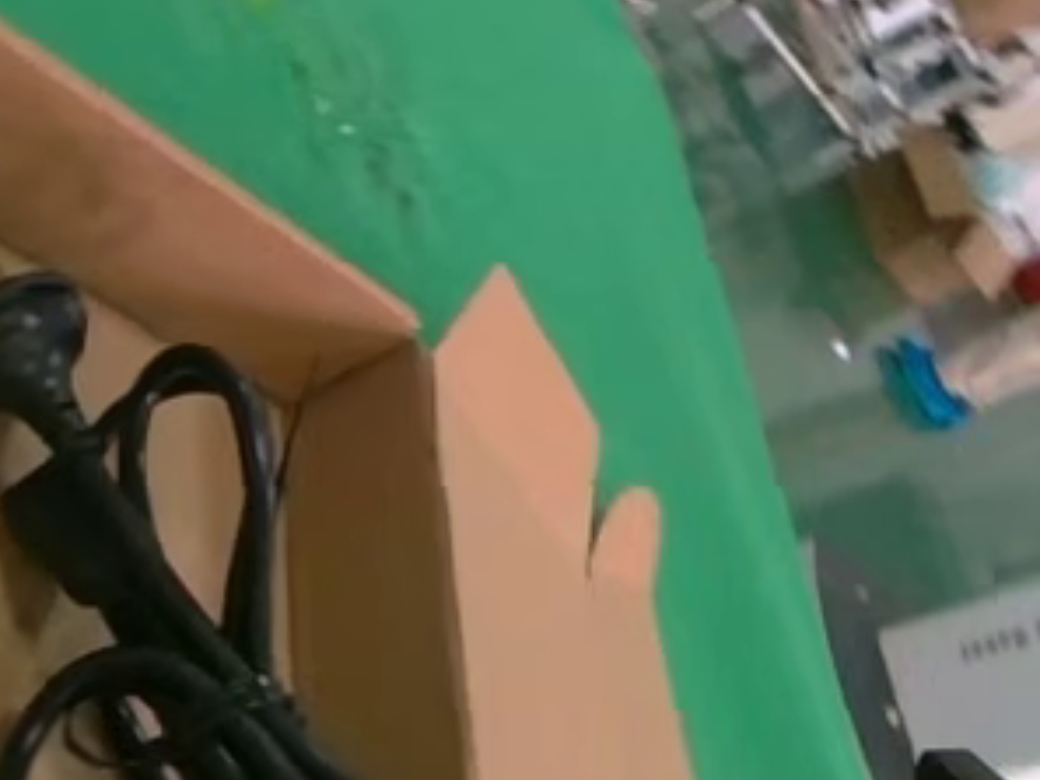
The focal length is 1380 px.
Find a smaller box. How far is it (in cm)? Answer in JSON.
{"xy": [929, 232], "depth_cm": 509.2}
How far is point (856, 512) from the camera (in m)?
3.560
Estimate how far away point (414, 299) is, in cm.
51.5
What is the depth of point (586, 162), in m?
0.736
